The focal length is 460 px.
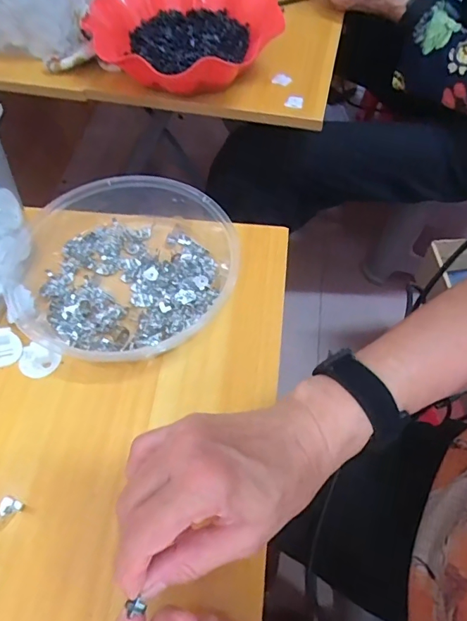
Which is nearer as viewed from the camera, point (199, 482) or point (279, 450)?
point (199, 482)

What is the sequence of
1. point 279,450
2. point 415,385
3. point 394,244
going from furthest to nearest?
1. point 394,244
2. point 415,385
3. point 279,450

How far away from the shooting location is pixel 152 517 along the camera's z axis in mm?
223

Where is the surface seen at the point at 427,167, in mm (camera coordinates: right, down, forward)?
(271, -201, 633)

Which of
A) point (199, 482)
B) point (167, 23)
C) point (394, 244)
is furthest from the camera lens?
point (394, 244)

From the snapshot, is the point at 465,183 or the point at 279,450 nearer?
the point at 279,450

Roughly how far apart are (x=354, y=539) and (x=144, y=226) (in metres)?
0.346

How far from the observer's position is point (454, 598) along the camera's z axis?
0.304 metres

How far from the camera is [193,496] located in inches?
8.74

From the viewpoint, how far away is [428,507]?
365 mm

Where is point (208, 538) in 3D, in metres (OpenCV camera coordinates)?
(-0.013, 0.118, 0.245)

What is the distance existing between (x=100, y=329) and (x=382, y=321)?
2.232 feet

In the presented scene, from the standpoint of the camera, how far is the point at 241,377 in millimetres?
368

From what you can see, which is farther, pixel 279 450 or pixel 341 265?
pixel 341 265

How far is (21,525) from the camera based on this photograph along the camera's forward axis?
321mm

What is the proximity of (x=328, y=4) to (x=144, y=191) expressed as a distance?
0.455 m

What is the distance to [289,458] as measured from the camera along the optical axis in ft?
0.816

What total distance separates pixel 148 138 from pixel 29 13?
1.166ft

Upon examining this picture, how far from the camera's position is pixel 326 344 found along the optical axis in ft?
3.049

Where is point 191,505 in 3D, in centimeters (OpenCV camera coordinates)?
(-2.0, 9.2, 22.3)

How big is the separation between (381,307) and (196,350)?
2.174 ft

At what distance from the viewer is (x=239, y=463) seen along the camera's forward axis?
0.766 ft

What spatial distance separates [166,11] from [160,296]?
1.412 ft
